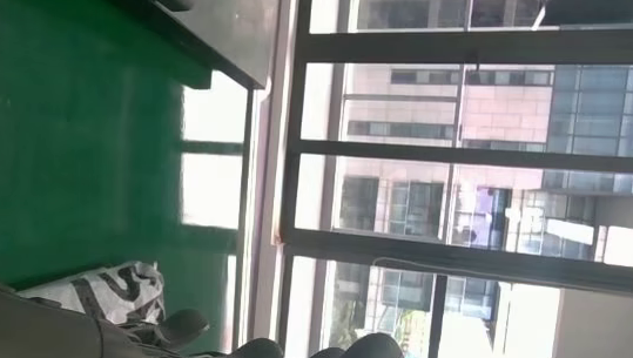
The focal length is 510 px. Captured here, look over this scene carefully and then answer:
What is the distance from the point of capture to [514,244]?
2.61 meters

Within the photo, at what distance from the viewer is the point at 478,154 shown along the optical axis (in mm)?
2699

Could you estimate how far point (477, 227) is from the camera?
2672 mm

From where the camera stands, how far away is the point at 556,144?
8.535 ft

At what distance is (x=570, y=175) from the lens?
2.57 metres

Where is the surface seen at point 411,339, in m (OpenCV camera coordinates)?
(0.502, 0.861, 2.700)

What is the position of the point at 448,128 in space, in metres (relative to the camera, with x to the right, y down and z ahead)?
(0.676, -0.257, 2.761)

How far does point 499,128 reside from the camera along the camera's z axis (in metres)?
2.69

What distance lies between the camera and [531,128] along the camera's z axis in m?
2.64

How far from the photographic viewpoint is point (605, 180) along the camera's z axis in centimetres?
251.5

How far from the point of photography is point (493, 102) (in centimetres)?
270.5
